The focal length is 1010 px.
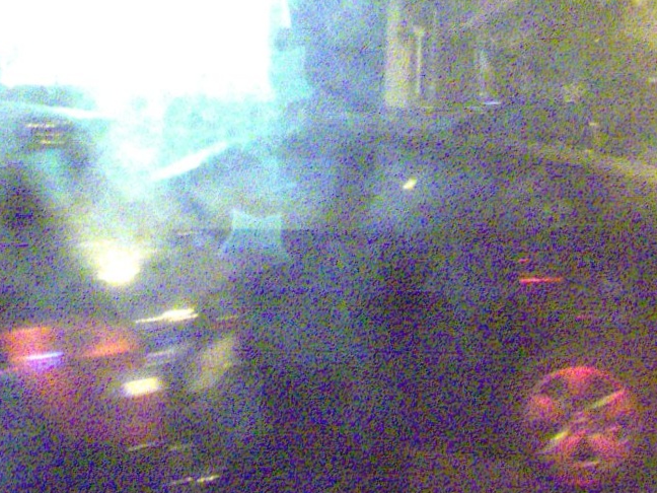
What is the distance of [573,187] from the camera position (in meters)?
4.74

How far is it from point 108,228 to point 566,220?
229cm

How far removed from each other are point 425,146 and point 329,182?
1.54 ft

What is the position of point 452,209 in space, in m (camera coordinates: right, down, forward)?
(0.53, -0.17, 4.67)

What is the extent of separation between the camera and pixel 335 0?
1836 cm

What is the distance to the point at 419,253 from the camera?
4640mm

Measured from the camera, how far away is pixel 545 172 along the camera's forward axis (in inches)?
190

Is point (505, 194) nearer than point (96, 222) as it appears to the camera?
No

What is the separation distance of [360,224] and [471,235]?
0.48m

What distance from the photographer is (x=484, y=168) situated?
481cm

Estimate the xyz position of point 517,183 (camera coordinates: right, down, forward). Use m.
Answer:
(0.82, -0.28, 4.74)

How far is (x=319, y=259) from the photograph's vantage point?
4.54 m

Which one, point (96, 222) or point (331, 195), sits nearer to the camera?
point (96, 222)

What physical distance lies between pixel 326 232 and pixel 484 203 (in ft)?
2.26

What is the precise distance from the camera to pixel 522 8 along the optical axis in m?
19.8

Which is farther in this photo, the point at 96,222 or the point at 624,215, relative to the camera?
the point at 624,215

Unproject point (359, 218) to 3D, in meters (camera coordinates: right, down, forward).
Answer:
(0.13, -0.12, 4.68)

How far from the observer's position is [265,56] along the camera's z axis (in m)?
16.7

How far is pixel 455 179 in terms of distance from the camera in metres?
4.77

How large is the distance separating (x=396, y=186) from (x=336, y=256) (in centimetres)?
47

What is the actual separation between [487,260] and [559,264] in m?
0.30
